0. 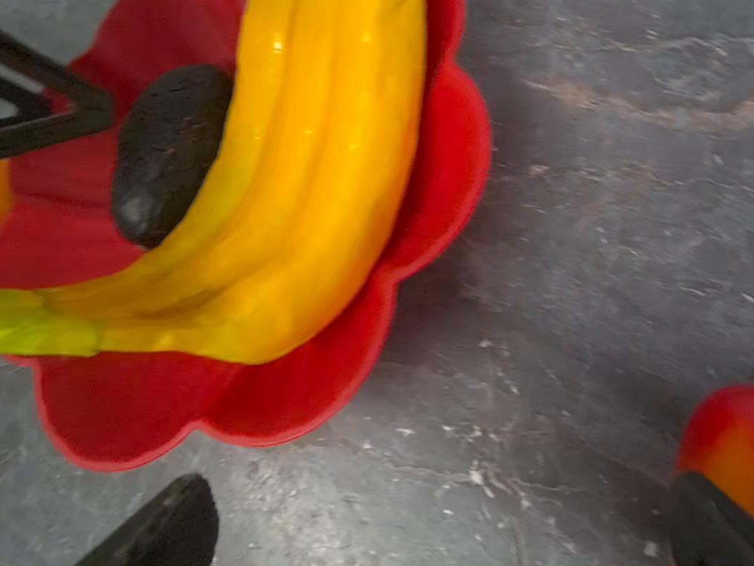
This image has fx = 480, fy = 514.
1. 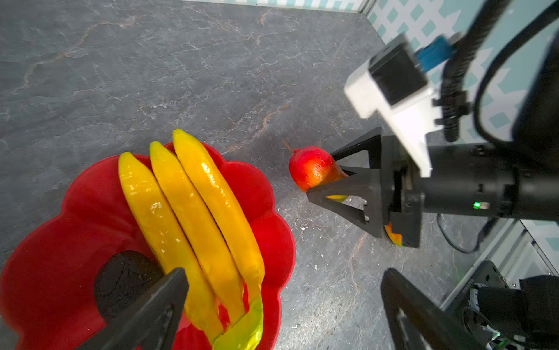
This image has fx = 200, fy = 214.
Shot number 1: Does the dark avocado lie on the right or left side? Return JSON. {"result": "left"}
